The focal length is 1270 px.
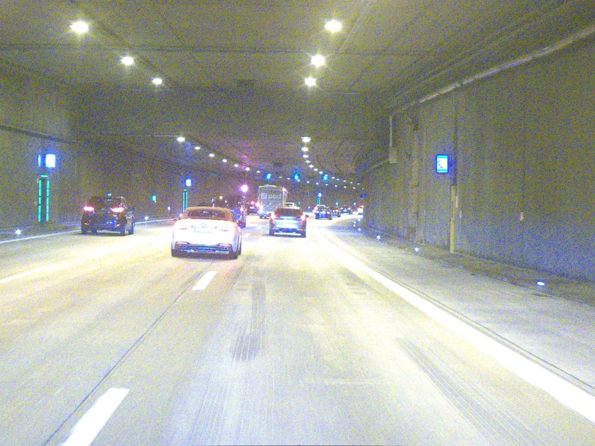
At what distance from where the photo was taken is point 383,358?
12.7m

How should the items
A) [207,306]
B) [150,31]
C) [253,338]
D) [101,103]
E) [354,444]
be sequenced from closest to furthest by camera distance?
[354,444]
[253,338]
[207,306]
[150,31]
[101,103]

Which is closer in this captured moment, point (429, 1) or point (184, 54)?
point (429, 1)

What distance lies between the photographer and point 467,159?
4195 cm

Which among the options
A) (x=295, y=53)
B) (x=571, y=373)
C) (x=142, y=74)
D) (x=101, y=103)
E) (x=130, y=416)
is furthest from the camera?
(x=101, y=103)

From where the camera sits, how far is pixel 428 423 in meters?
8.92

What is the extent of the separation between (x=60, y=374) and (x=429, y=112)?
43.8 m

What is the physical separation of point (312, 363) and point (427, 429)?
11.6 feet

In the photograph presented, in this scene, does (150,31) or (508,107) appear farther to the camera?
(150,31)

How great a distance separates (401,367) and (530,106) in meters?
20.5

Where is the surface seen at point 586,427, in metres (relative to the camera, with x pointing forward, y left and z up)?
(8.90, -2.01, -1.42)

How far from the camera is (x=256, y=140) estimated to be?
74634mm

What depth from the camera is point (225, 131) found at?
65547mm

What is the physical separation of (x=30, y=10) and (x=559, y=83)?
13483 mm

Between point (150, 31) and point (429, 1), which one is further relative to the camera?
point (150, 31)

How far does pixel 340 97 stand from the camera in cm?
6536

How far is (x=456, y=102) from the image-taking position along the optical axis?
45.4 meters

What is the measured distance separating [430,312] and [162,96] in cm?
4847

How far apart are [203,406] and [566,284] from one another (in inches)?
639

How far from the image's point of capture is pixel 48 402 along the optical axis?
9.53 meters

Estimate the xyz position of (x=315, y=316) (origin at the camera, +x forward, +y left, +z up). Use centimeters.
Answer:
(1724, -25, -125)

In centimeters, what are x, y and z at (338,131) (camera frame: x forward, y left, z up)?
(6536, -211, 469)

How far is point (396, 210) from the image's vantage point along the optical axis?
70.5 m
